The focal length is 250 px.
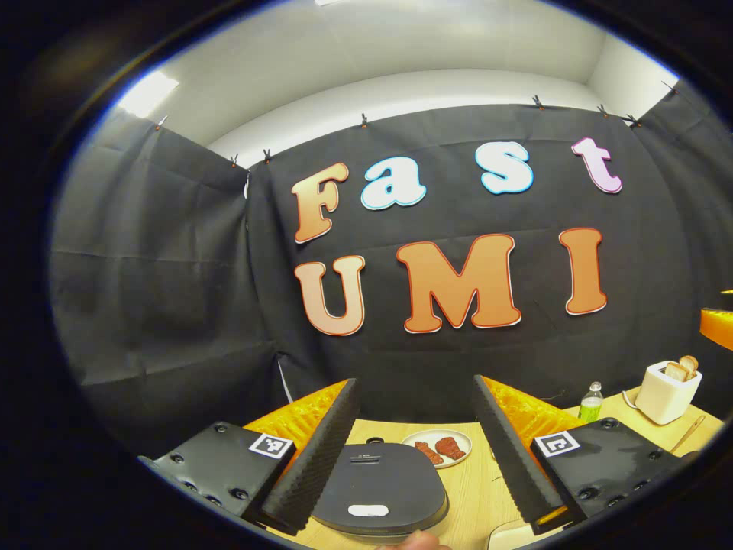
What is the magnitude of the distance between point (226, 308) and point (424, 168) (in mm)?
969

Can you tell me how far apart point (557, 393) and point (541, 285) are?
0.39m

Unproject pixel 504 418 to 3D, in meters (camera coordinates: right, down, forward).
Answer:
(0.059, 0.076, 0.080)

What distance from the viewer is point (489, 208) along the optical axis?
2.110 ft

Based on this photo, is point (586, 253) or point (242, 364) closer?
point (586, 253)

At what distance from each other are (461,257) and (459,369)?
0.39 meters

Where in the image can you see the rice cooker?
[378, 490]

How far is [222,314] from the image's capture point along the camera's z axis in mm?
848

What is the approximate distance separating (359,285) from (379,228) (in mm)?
230

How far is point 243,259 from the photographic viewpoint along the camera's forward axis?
3.414 feet

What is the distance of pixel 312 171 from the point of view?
1002 millimetres

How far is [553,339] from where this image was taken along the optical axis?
51.4cm

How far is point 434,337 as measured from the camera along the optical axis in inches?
27.64

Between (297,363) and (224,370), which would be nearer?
(224,370)

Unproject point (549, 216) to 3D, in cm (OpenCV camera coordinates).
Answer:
(52.5, -20.2, 54.7)

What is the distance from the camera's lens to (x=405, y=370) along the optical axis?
74.5 centimetres

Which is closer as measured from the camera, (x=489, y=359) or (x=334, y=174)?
(x=489, y=359)

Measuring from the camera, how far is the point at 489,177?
25.74 inches
